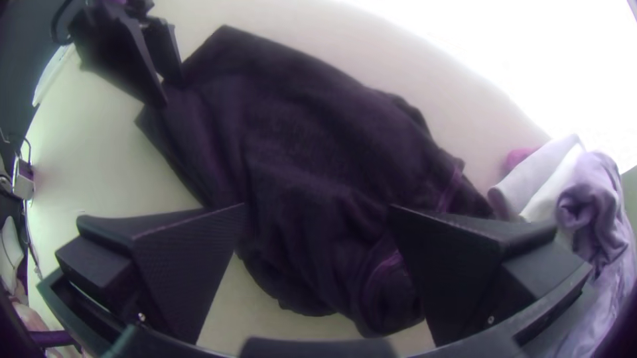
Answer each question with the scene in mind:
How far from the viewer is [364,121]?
0.494ft

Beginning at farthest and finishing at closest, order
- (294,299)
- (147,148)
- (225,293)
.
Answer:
(147,148), (225,293), (294,299)

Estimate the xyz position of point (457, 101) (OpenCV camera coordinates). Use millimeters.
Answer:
(170, -62, 239)

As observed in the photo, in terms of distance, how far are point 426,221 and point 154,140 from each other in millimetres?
241

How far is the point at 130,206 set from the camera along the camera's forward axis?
181 mm

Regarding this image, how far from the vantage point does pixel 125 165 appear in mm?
197

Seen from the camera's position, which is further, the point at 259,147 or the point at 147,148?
the point at 147,148

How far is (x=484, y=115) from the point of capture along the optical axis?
23.5cm

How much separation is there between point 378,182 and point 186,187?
6.63 inches

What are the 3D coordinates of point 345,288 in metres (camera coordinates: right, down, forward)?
(0.014, 0.075, 0.109)

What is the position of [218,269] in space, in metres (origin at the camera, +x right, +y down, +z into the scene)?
(-0.041, 0.047, 0.077)

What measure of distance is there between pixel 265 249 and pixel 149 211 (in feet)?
0.504

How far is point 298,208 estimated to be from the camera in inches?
5.02

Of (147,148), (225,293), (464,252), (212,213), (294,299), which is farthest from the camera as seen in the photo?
(147,148)

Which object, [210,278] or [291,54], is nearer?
[210,278]

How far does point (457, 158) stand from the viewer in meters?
0.204

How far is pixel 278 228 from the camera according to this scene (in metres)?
0.125

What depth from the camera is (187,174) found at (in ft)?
0.570

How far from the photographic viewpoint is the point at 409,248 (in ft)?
0.267

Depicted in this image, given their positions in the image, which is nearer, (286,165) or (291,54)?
(286,165)

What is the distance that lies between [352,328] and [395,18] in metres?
0.396

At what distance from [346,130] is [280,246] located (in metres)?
0.086

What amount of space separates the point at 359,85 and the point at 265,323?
8.46 inches
